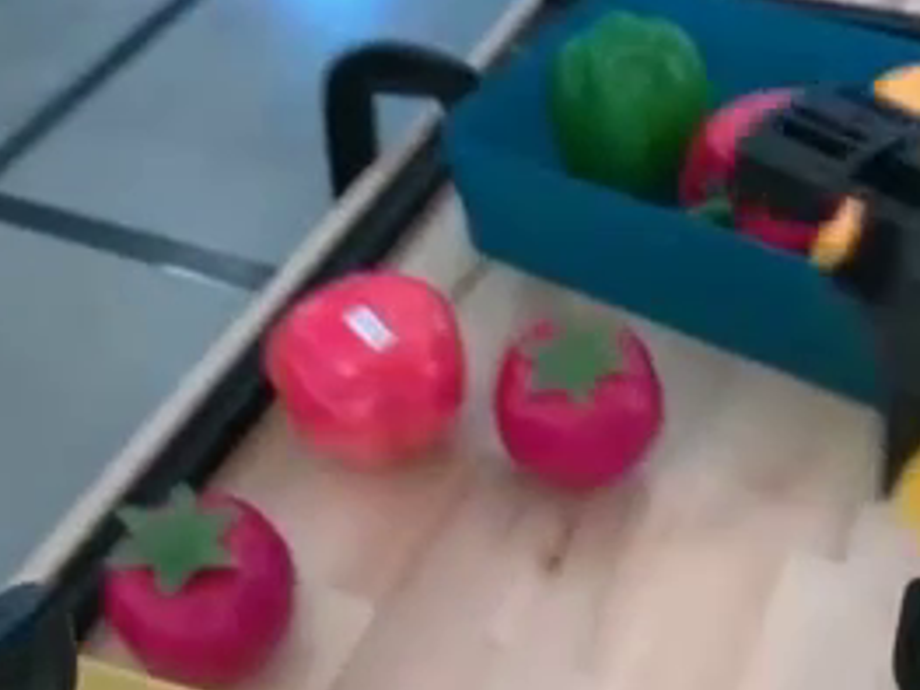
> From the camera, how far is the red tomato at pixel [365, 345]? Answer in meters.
0.446 m.
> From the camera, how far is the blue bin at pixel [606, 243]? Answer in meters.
0.513 m.
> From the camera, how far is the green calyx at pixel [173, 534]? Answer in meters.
0.387 m.
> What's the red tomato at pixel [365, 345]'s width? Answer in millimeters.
I'd estimate 76 mm.
